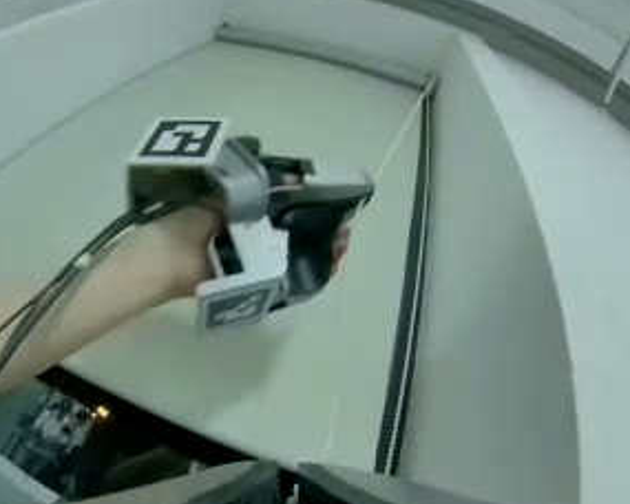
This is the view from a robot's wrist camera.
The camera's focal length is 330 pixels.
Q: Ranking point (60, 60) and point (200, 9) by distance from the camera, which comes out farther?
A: It's point (200, 9).
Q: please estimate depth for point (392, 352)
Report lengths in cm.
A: 39.1 cm.
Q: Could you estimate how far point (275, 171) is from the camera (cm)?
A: Point (275, 171) sits about 25.0 cm away.
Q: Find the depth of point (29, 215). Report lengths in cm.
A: Point (29, 215) sits about 39.1 cm away.
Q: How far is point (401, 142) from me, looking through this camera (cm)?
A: The depth is 70.1 cm.
